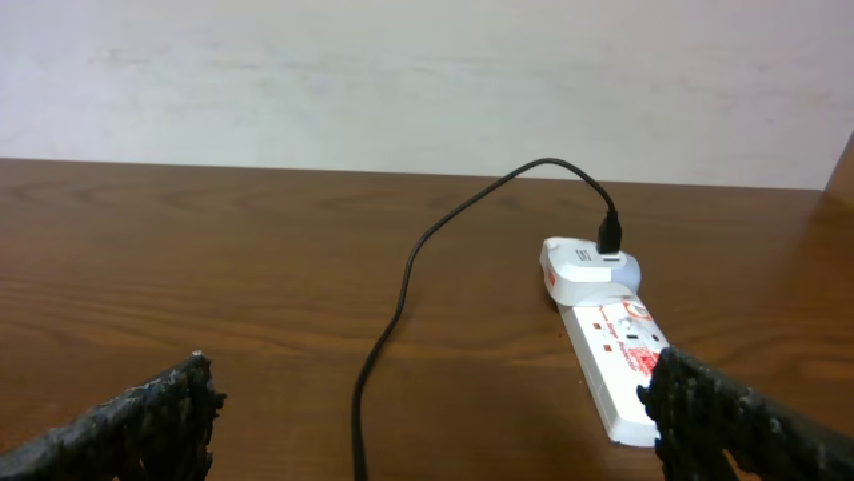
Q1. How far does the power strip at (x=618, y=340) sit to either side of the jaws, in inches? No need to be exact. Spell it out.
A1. right five inches

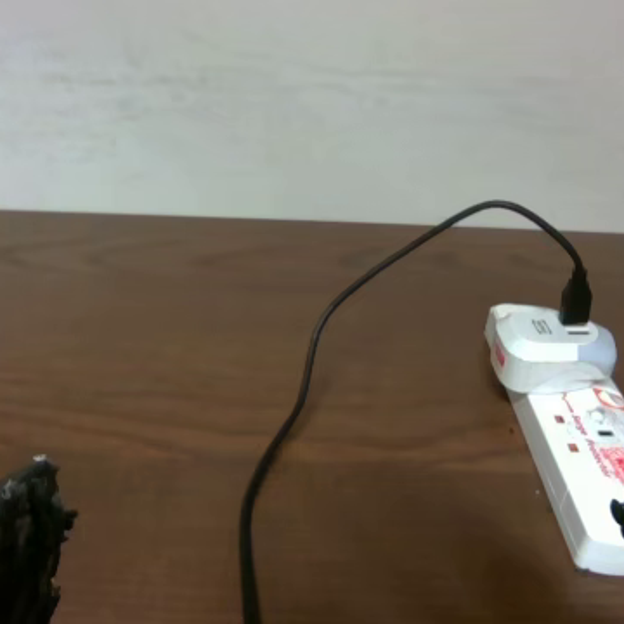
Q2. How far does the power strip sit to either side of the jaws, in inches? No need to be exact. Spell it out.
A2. right five inches

